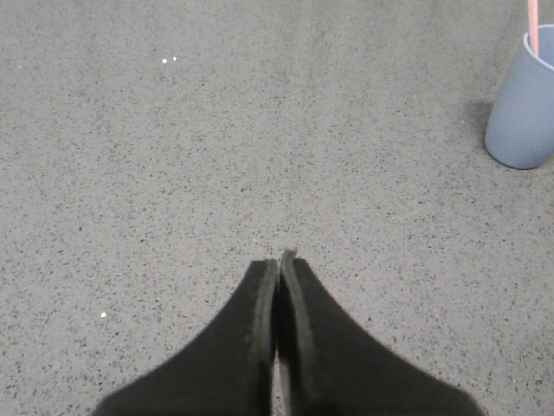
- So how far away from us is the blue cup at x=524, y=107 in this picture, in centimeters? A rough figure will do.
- The distance from the camera to the blue cup at x=524, y=107 is 34 cm.
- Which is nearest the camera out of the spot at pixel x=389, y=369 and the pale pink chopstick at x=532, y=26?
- Between the spot at pixel x=389, y=369 and the pale pink chopstick at x=532, y=26, the one more in the foreground is the spot at pixel x=389, y=369.
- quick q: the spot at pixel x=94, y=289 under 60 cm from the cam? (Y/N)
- Y.
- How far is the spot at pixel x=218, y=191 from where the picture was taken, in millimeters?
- The camera sees the spot at pixel x=218, y=191 at a depth of 354 mm.
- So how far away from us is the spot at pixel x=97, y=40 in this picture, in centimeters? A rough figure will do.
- The distance between the lens and the spot at pixel x=97, y=40 is 49 cm.
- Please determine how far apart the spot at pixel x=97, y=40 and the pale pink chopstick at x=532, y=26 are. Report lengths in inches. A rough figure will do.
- Measured in 3D, the distance from the spot at pixel x=97, y=40 to the pale pink chopstick at x=532, y=26 is 17 in.
